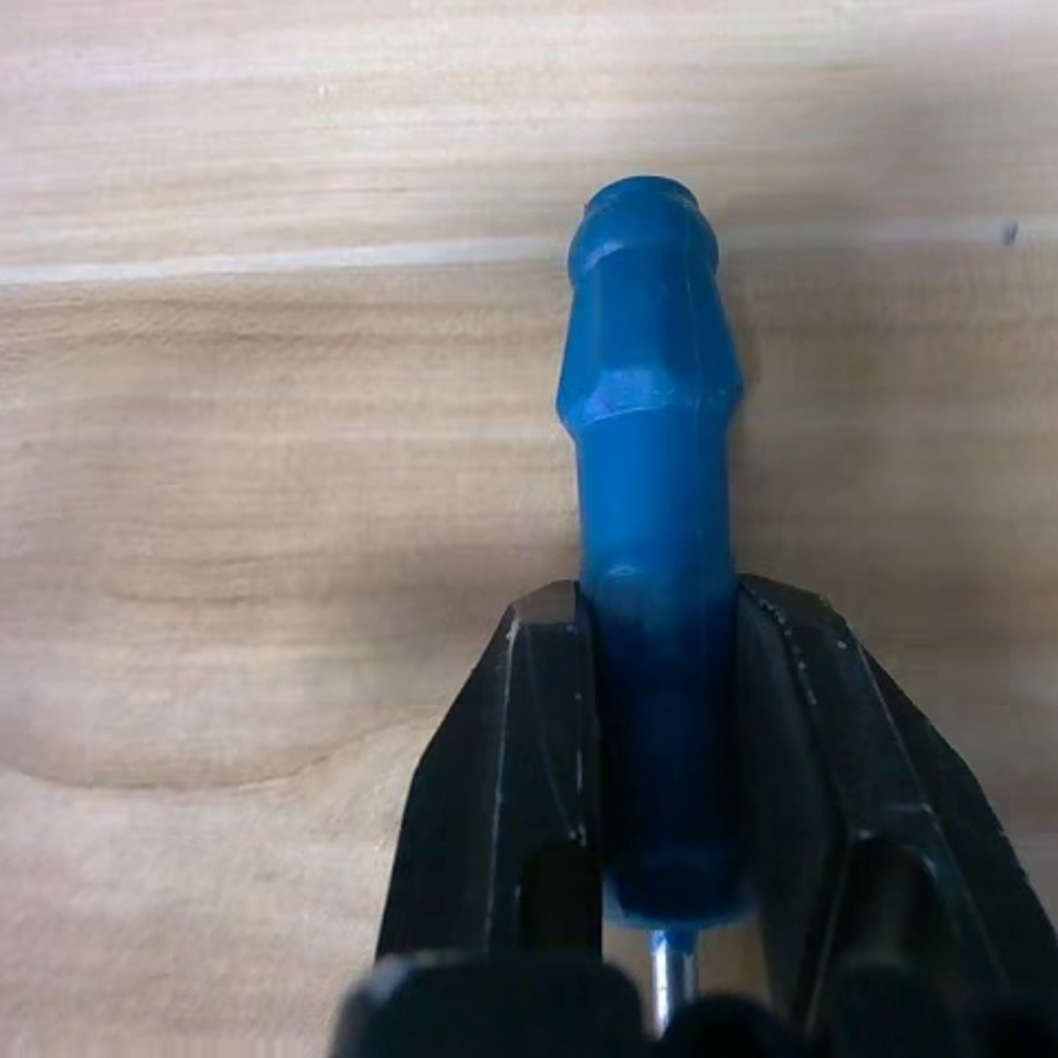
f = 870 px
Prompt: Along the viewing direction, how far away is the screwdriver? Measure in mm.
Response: 92

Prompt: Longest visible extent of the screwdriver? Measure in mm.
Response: 85

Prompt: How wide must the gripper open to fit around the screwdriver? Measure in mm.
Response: 17

